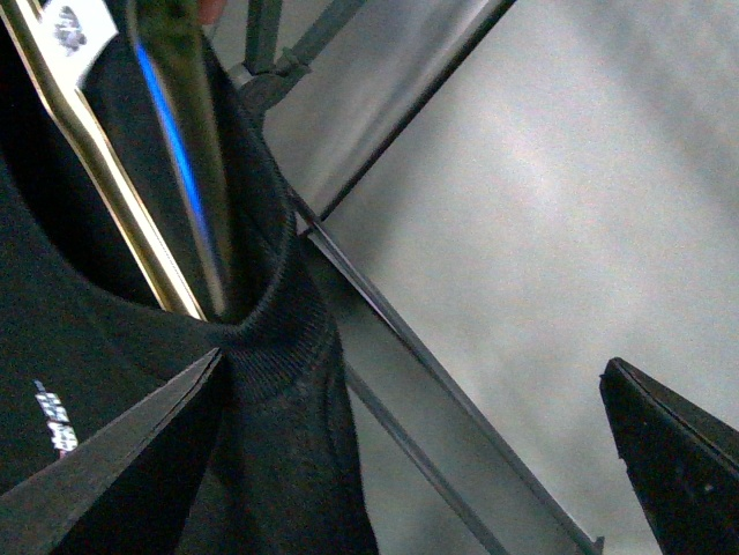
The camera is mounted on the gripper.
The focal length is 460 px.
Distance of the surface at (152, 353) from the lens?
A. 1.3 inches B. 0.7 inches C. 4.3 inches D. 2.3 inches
C.
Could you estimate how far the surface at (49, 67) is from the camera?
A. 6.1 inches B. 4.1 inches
B.
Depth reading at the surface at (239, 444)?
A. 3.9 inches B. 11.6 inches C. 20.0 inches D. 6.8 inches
A.
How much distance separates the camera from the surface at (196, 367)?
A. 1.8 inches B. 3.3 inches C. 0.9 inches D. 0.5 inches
B.
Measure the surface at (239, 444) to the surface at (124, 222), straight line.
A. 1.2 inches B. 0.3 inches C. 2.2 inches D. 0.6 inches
C.
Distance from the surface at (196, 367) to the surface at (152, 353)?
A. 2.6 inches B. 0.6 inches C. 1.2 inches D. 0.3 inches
C.
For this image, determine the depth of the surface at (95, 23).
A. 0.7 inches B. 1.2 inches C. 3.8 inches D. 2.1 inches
C.
